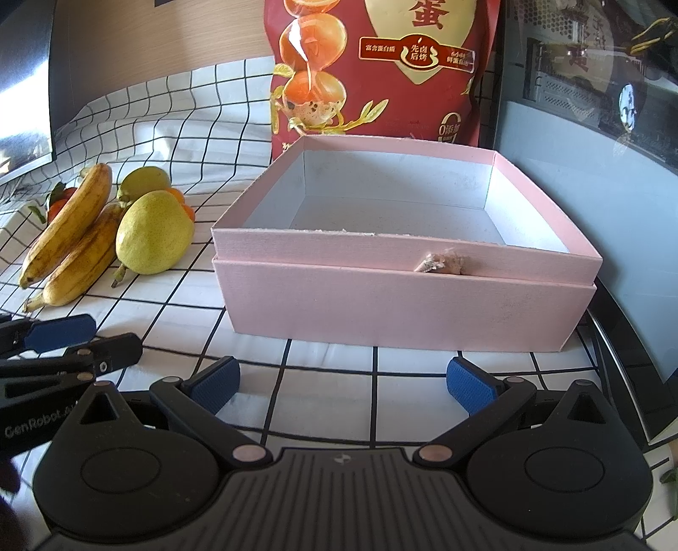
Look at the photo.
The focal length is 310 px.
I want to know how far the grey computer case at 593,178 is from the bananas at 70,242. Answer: The distance is about 40.2 centimeters.
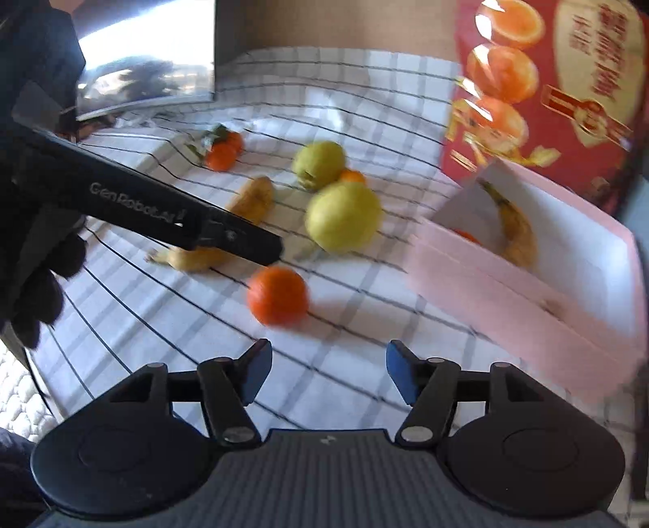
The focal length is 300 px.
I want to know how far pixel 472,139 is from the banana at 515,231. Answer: The distance is about 14.8 centimeters.
